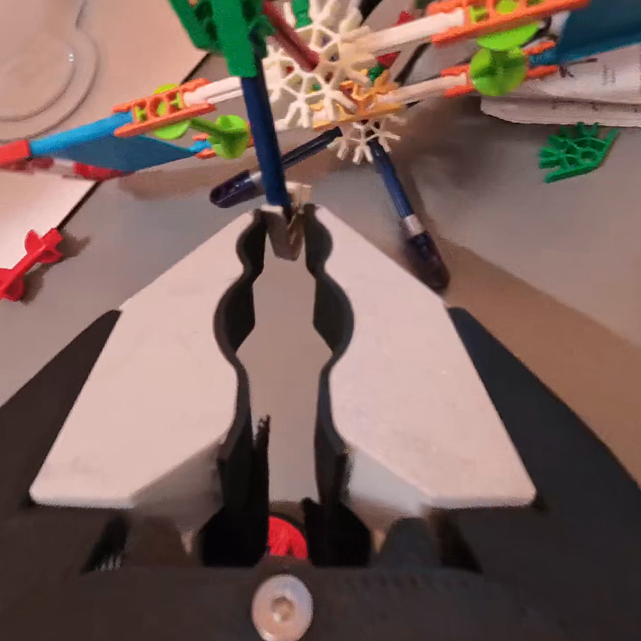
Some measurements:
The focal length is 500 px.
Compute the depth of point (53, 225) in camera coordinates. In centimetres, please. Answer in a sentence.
The distance between the lens and point (53, 225) is 23.7 centimetres.
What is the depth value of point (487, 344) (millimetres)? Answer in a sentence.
The distance between the lens and point (487, 344) is 90 millimetres.
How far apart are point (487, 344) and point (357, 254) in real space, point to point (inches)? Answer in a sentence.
A string stretched from point (487, 344) to point (357, 254) would measure 1.4 inches.
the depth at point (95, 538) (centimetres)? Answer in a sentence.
Point (95, 538) sits 6.1 centimetres from the camera.
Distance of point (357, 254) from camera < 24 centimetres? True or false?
true
